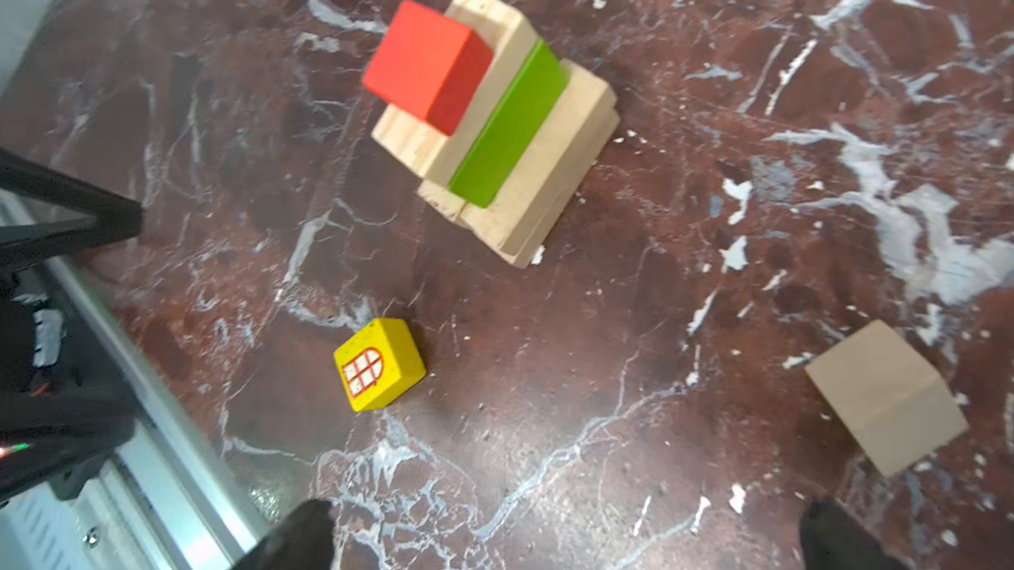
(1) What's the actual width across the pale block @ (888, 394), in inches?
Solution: 1.2 inches, roughly.
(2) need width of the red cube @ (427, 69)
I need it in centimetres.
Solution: About 3.4 centimetres, judging by the image.
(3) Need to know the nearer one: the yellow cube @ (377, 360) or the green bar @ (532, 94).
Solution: The green bar.
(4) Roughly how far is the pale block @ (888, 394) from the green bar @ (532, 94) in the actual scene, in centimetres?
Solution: 14.9 centimetres or so.
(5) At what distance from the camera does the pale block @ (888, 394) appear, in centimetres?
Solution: About 15.5 centimetres from the camera.
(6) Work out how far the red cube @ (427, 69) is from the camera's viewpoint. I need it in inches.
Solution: Roughly 6.1 inches.
